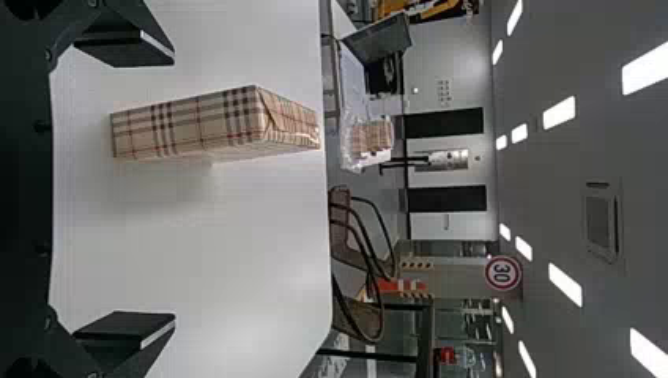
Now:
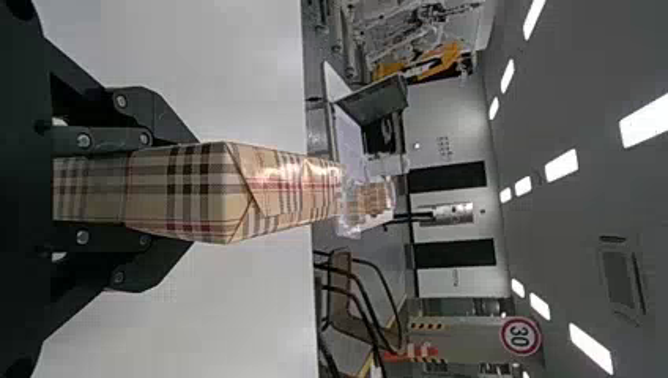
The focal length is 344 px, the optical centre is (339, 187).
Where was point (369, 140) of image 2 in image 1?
[371, 80]
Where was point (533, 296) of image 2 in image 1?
[518, 240]
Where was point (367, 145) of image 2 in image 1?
[369, 85]
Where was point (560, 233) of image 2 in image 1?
[550, 180]
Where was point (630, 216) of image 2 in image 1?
[618, 163]
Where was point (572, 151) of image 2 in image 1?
[571, 99]
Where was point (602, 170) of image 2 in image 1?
[598, 118]
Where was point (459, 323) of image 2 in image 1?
[447, 263]
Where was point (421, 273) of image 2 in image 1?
[414, 216]
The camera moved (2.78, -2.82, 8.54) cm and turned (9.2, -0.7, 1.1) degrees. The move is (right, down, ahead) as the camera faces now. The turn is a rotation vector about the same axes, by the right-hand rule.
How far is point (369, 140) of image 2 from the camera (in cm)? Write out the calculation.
In image 1: (371, 80)
Lens distortion: small
With the camera's turn undone = (371, 80) rotated by (-9.2, 0.7, -1.1) degrees = (373, 137)
Parallax in x = 373 - 369 = 4 px, too small to triangulate
Estimated depth ~ 168.3 cm
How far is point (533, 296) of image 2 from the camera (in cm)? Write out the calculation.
In image 1: (518, 240)
Lens distortion: small
With the camera's turn undone = (518, 240) rotated by (-9.2, 0.7, -1.1) degrees = (532, 295)
Parallax in x = 532 - 533 = -1 px, too small to triangulate
Estimated depth ~ 719.4 cm
